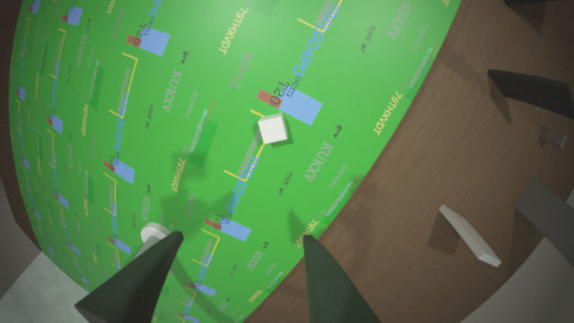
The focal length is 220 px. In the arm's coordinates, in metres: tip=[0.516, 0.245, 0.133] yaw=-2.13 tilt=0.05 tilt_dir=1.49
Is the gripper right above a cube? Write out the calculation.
Cube: at (273, 128)
Going straight down, the gripper lands at: (271, 138)
Offset right in the picture ~ 0.003 m
Offset up in the picture ~ 0.014 m
Picture right, in the arm's axes = (cos(yaw), sin(yaw)) = (cos(-2.13), sin(-2.13)) = (-0.531, -0.848)
Picture up, in the arm's axes = (-sin(yaw), cos(yaw)) = (0.848, -0.531)
Move = offset right * picture right + offset up * picture up = 0.003 * (-0.531, -0.848) + 0.014 * (0.848, -0.531) = (0.010, -0.010) m
New position = tip + move = (0.516, 0.245) + (0.010, -0.010) = (0.526, 0.235) m
Distance to move = sqrt(0.010**2 + (-0.010)**2) = 0.014 m
Lined up (within 0.02 m)? 0.014 < 0.02, so yes
